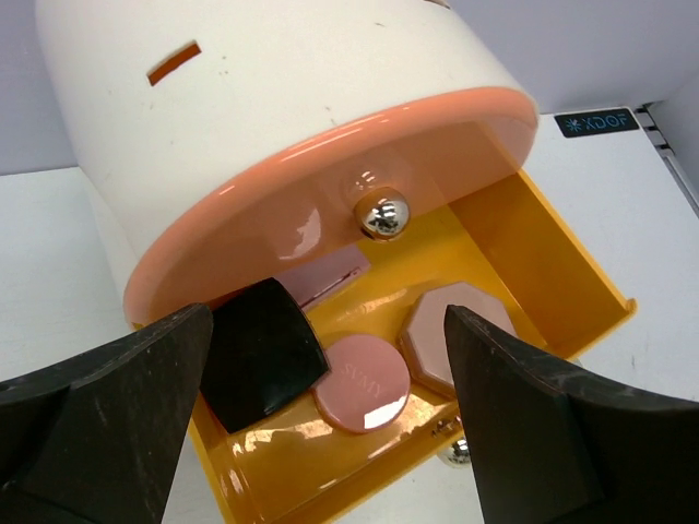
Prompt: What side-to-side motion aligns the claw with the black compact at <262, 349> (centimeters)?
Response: About 3.7cm left, I think.

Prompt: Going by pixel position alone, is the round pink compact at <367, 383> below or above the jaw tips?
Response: The round pink compact at <367, 383> appears below the jaw tips in the picture.

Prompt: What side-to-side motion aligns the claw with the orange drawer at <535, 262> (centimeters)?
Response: About 12.3cm right, I think.

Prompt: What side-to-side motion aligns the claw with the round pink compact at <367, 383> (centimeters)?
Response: About 2.0cm right, I think.

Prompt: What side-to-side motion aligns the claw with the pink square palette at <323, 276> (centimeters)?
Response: About 0.6cm left, I think.

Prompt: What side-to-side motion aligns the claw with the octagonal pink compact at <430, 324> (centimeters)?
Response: About 5.6cm right, I think.

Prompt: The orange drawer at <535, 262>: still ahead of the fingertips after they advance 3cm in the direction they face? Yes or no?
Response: Yes

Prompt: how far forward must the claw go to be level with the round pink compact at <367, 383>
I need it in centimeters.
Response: 2.0cm from the fingertips.

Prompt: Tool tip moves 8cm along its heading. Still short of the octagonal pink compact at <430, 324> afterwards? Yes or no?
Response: No

